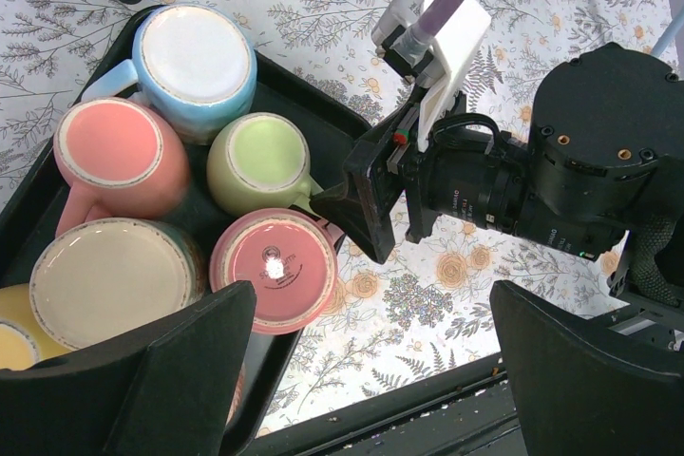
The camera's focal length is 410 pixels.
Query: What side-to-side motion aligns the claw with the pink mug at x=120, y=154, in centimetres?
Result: left: 16.0 centimetres
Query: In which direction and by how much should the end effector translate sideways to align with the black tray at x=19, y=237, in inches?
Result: left: 10.7 inches
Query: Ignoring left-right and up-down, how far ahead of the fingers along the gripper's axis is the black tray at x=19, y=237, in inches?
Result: 4.4 inches
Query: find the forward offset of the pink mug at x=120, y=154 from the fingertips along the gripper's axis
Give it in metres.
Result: 0.117 metres
